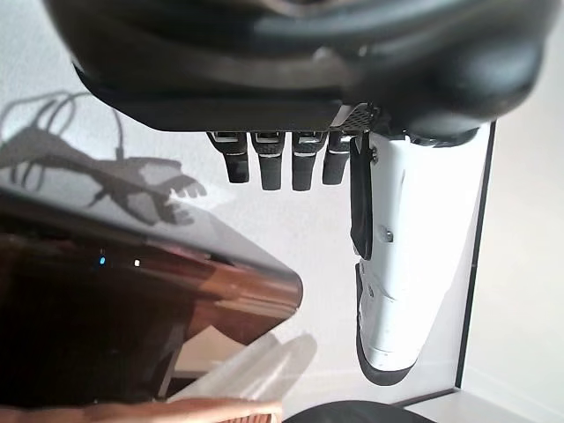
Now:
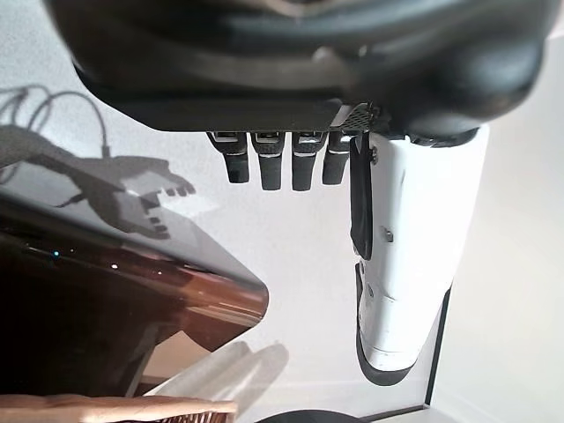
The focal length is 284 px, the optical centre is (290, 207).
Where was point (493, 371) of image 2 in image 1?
[528, 351]
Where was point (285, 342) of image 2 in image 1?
[313, 332]
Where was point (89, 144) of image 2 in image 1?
[104, 143]
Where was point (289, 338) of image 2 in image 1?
[316, 328]
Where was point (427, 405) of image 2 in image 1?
[458, 388]
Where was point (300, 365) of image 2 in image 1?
[329, 354]
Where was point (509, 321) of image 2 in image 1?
[543, 299]
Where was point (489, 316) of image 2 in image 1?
[520, 296]
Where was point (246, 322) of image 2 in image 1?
[280, 313]
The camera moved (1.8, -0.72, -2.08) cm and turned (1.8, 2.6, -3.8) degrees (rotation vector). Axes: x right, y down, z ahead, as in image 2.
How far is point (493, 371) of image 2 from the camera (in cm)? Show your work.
Same point in image 1: (528, 351)
Lens distortion: small
With the camera's turn undone = (528, 351) rotated by (-1.8, -2.6, 3.8) degrees = (501, 372)
Disparity in x = 501 − 493 = 8 px, too small to triangulate
Depth by eye ≈ 120.1 cm
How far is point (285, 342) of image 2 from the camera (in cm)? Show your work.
Same point in image 1: (313, 332)
Lens distortion: small
With the camera's turn undone = (313, 332) rotated by (-1.8, -2.6, 3.8) degrees = (292, 343)
Disparity in x = 292 − 285 = 7 px, too small to triangulate
Depth by eye ≈ 83.9 cm
